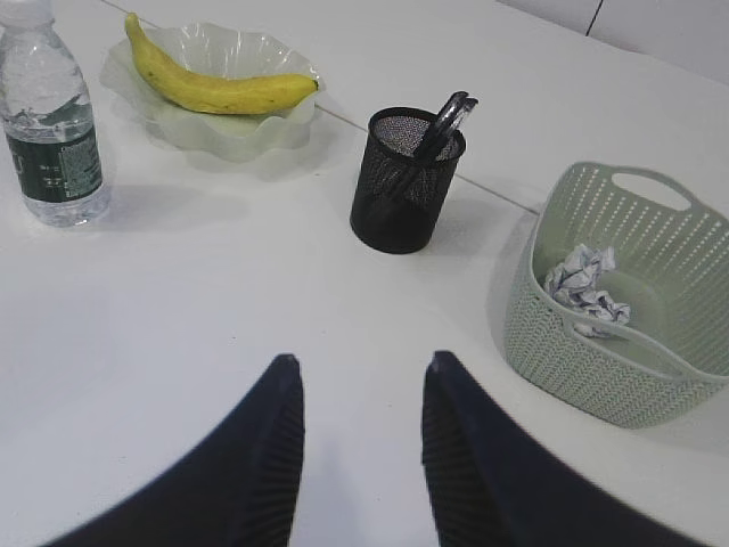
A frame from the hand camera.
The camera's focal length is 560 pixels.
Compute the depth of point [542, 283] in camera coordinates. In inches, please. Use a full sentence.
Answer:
Point [542, 283] sits 19.8 inches from the camera.
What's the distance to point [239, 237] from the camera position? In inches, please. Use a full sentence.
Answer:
The scene depth at point [239, 237] is 19.1 inches.
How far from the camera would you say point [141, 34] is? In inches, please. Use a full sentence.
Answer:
Seen from the camera, point [141, 34] lies at a depth of 22.3 inches.
